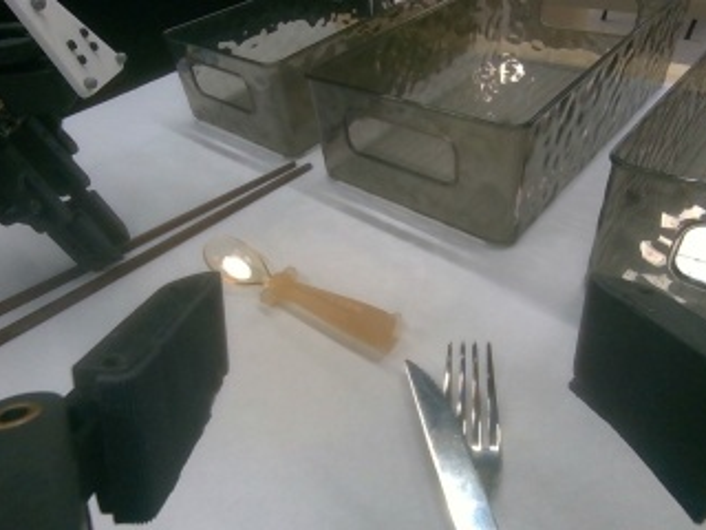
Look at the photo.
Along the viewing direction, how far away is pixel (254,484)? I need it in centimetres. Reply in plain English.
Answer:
The scene depth at pixel (254,484) is 19.5 centimetres.
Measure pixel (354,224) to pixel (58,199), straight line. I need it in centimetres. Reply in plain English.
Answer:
From pixel (354,224) to pixel (58,199) it is 17.1 centimetres.
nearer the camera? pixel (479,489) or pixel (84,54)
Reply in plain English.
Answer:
Of pixel (479,489) and pixel (84,54), nearest the camera position is pixel (479,489).
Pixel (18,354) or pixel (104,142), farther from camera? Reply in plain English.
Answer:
Given pixel (18,354) and pixel (104,142), the farther one from the lens is pixel (104,142).
